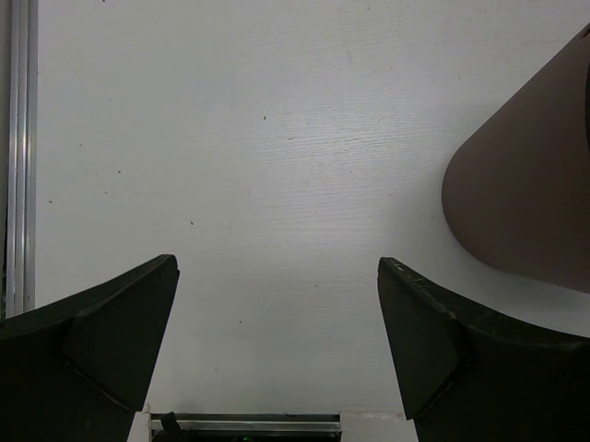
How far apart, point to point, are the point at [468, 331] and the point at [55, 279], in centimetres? I get 45.6 centimetres.
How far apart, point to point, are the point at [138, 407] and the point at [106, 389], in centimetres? I get 2.6 centimetres.
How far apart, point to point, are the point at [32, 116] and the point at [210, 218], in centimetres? I get 25.8 centimetres.
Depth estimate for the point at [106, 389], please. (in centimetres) Roughly 9.5 centimetres.
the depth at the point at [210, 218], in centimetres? 39.8 centimetres.
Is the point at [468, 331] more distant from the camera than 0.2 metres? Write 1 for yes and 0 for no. 0
